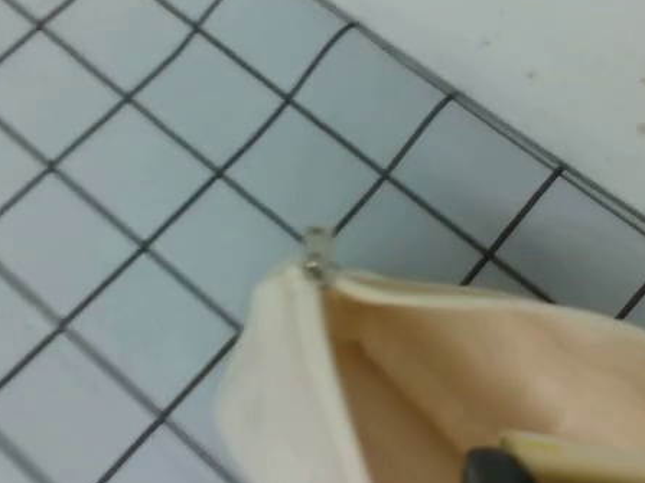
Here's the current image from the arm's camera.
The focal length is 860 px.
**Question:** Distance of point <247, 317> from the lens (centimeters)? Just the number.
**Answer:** 32.2

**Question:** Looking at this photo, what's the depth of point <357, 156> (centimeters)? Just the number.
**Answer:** 34.9

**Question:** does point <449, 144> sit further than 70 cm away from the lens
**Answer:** Nope

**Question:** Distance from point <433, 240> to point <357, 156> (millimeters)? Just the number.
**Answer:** 46

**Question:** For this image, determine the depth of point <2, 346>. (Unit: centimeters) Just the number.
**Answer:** 31.0

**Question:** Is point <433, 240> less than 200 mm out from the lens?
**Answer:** Nope

